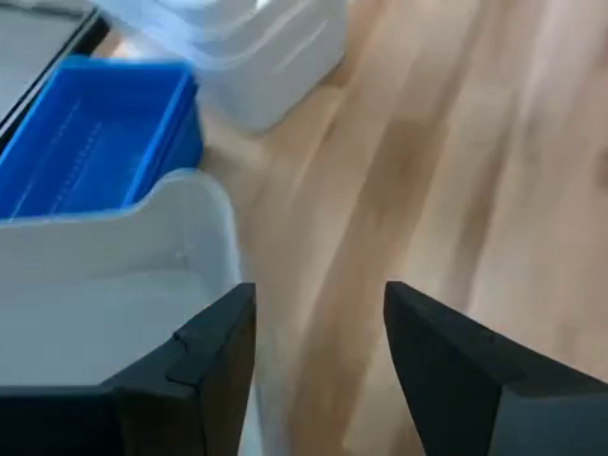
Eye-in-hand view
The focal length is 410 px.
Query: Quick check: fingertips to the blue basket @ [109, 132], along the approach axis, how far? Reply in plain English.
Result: 264 mm from the fingertips.
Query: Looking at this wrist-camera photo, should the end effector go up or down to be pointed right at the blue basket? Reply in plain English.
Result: Up in the wrist-cam view.
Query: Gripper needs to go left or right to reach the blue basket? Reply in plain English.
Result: The answer is left.
